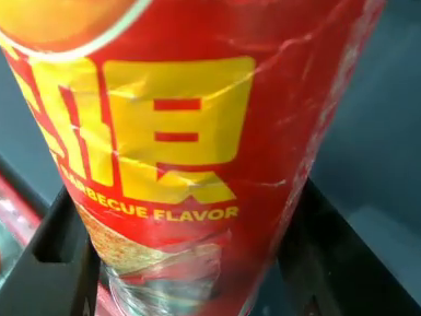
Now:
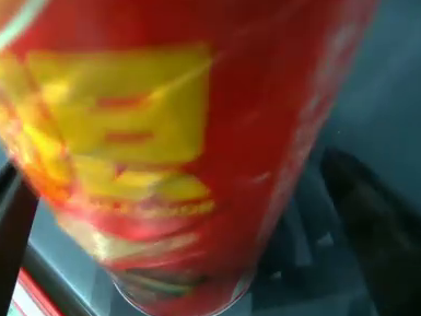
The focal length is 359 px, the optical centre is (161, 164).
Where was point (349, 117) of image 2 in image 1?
[337, 122]
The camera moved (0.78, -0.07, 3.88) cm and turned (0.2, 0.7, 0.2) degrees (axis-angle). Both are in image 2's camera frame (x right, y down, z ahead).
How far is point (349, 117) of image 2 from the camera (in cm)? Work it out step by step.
Match in image 1: (337, 122)
Lens distortion: small
With the camera's turn undone = (337, 122) rotated by (-0.2, -0.7, -0.2) degrees = (331, 123)
Disparity in x = 331 - 349 = -18 px
Pixels from centre = 331 - 161 = 170 px
Depth = (focal length * move right - pixels from centre * move ahead) / disparity = (359 * 0.78 - 170 * 3.88) / (-18) = (280.02 - 659.6) / (-18) = -379.58 / (-18) = 21.1 cm
